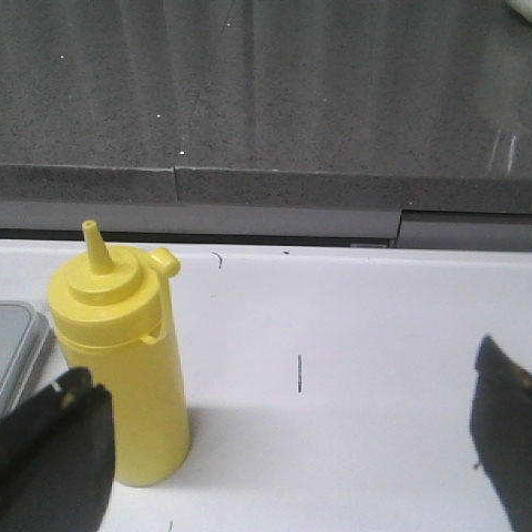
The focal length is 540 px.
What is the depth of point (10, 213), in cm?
56.1
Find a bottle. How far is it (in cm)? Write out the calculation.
Position in the image: (109, 294)
Edges: (66, 356), (177, 349)
Apparent size = √((177 - 66)² + (356 - 349)²) = 111 px
Physical size ≈ 5.9 cm
Depth = focal length · physical size / apparent size = 540 · 5.9 / 111 = 28.7 cm
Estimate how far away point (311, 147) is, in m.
0.546
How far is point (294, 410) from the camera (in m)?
0.419
